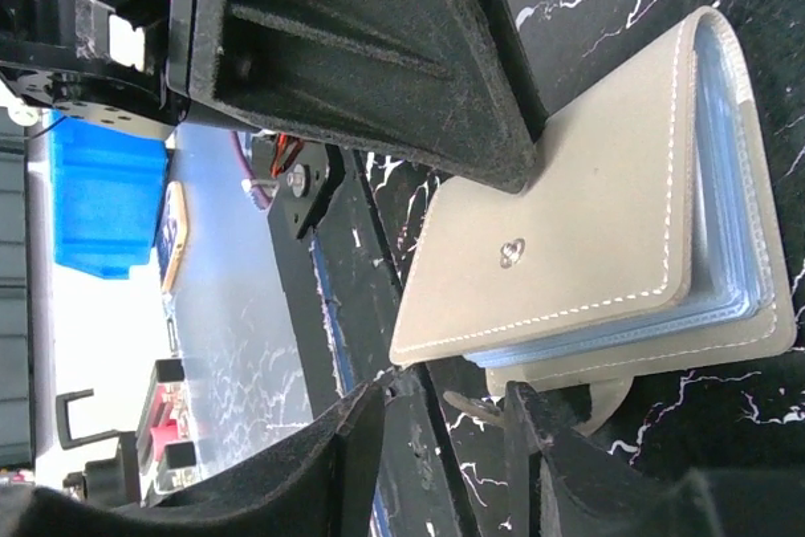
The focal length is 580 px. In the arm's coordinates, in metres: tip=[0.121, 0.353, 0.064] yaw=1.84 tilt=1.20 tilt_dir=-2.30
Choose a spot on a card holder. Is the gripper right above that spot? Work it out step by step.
Card holder: at (600, 277)
Spot straight below the gripper: (568, 382)
Gap right in the picture ≈ 0.047 m
Gap up in the picture ≈ 0.027 m
Picture right, in the arm's axes = (cos(yaw), sin(yaw)) = (cos(1.84), sin(1.84)) = (-0.266, 0.964)
Picture up, in the arm's axes = (-sin(yaw), cos(yaw)) = (-0.964, -0.266)
Move = gap right × picture right + gap up × picture up = 0.047 × (-0.266, 0.964) + 0.027 × (-0.964, -0.266) = (-0.039, 0.038) m
Target = tip + move = (0.121, 0.353) + (-0.039, 0.038) = (0.082, 0.391) m
Distance to move = √((-0.039)² + 0.038²) = 0.054 m
Lined up (within 0.02 m)? 0.054 ≥ 0.02, so no
